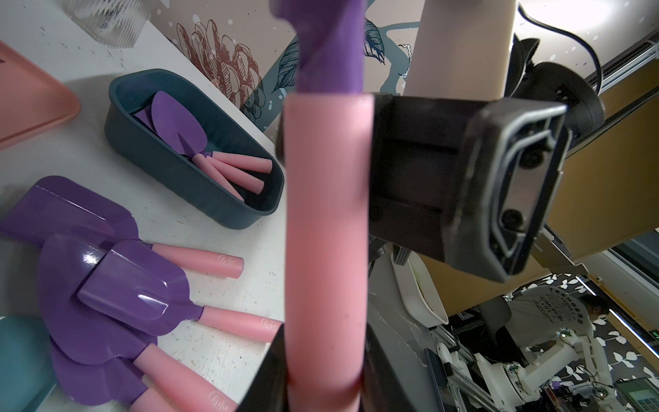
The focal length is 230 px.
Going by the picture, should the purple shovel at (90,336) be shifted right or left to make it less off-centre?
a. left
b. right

b.

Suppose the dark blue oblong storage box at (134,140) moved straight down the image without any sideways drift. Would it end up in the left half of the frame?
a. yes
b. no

a.

